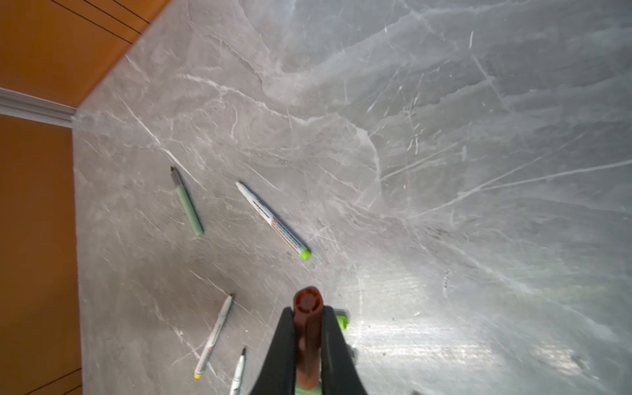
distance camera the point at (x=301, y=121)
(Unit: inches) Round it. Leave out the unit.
10
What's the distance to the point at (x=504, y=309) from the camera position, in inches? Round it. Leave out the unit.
6
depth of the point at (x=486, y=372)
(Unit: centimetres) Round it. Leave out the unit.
16
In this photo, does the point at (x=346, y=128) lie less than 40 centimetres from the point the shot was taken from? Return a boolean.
true
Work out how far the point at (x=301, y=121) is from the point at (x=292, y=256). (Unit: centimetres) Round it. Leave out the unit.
14
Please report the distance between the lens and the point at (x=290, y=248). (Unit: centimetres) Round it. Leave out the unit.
25
